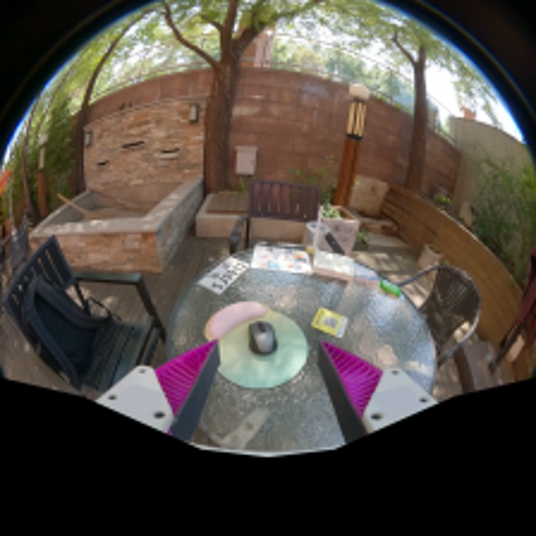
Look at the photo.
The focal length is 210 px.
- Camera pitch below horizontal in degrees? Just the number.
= 36
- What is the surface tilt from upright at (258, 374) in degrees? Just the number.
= 89
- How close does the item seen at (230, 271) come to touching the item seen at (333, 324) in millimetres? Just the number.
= 259
